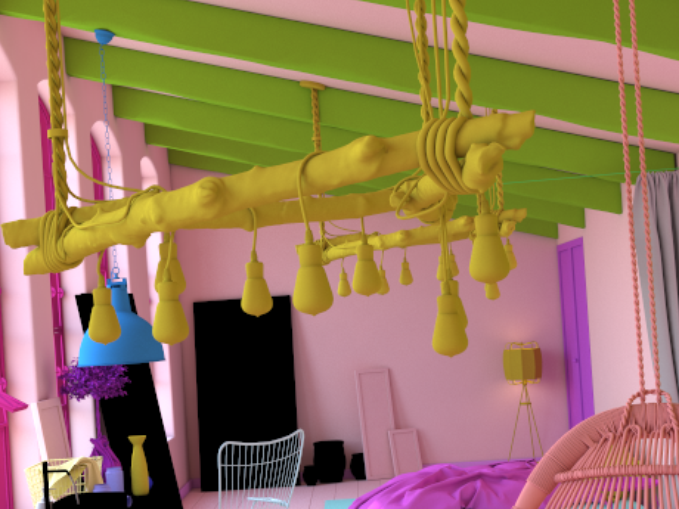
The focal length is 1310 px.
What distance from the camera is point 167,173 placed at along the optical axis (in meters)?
15.3

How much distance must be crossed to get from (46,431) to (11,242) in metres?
4.20

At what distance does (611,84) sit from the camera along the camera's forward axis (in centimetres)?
775

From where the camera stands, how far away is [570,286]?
14655 mm

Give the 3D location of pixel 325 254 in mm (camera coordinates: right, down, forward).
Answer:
(-105, 2, 9624)

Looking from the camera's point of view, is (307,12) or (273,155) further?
(273,155)

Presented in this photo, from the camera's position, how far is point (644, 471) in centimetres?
308

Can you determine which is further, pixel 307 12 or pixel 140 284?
pixel 140 284

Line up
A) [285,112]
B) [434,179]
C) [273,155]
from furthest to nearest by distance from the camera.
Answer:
[273,155] > [285,112] > [434,179]

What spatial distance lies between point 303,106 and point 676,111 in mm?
3053

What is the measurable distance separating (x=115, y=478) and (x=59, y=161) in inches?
178

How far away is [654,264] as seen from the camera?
31.1ft

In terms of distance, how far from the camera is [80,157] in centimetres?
1015

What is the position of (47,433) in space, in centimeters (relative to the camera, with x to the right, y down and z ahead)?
(-184, 113, 818)

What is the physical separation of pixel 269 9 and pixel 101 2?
3.36 feet

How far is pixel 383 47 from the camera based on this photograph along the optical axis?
7777mm

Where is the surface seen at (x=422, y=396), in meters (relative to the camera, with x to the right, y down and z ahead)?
(0.98, 1.67, 15.36)

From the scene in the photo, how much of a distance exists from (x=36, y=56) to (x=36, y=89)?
0.79 feet

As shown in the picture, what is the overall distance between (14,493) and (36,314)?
3.75 ft

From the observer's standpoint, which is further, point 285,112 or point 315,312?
point 285,112

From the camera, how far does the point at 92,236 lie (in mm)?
3867

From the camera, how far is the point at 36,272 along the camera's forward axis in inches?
168

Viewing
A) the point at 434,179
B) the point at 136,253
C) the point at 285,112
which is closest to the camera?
the point at 434,179
